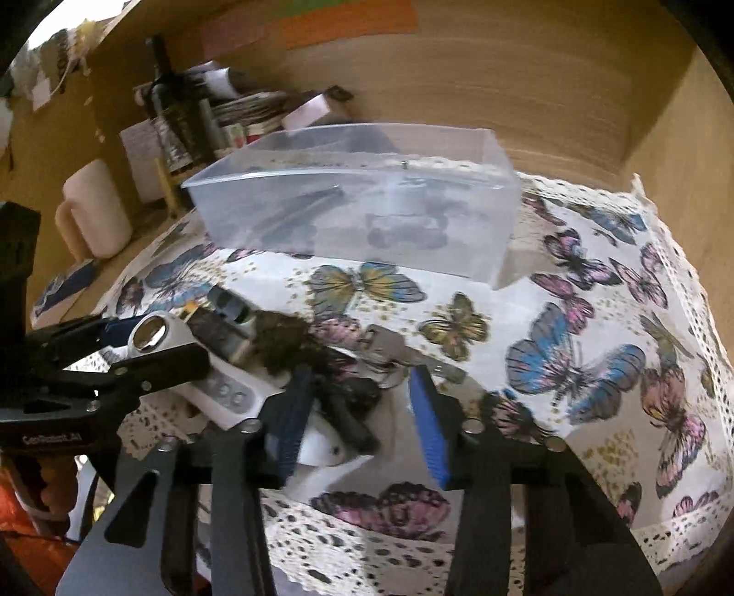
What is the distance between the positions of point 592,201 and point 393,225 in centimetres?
28.3

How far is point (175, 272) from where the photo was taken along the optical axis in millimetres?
230

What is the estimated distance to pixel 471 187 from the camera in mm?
136

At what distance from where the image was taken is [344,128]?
10.61 inches

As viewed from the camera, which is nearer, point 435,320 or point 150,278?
point 435,320

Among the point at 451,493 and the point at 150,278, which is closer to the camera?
the point at 451,493

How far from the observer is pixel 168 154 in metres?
0.276

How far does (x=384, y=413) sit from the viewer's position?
0.419 ft

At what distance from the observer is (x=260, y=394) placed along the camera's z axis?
122 mm

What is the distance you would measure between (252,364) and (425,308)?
10.7 centimetres

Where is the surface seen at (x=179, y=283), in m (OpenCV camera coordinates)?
(-0.162, -0.019, 0.218)

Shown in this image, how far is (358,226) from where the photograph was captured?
0.598 feet

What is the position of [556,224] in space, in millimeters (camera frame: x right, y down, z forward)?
(193, -78, 222)

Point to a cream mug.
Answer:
(92,211)

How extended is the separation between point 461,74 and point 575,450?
0.417 m

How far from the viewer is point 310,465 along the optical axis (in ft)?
0.350

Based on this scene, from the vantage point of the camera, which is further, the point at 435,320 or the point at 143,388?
the point at 435,320

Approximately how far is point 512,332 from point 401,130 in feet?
0.770
